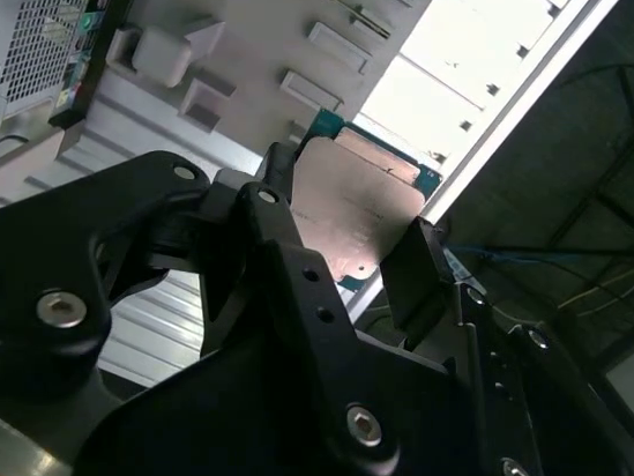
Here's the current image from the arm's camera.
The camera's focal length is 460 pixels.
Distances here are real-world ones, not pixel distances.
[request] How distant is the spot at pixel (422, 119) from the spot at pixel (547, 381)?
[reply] 36.6 cm.
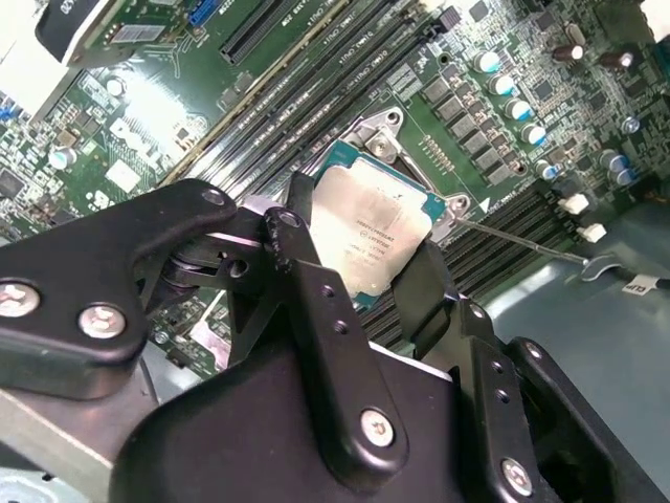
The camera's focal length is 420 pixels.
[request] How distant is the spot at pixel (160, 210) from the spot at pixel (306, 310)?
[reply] 4.0 cm.
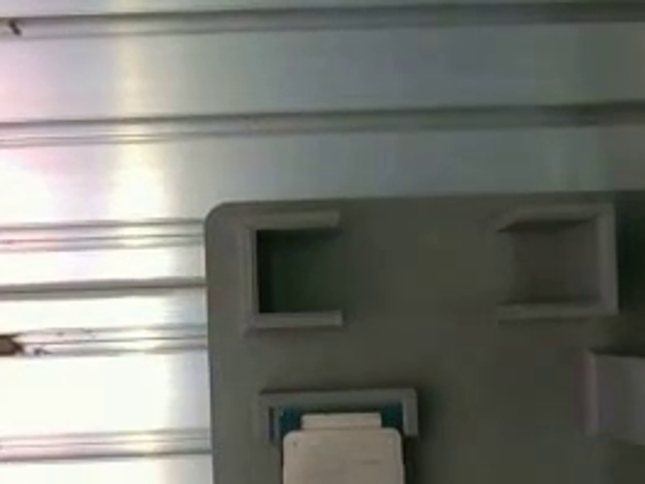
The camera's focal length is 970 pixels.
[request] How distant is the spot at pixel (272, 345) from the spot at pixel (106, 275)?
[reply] 6.8 cm.
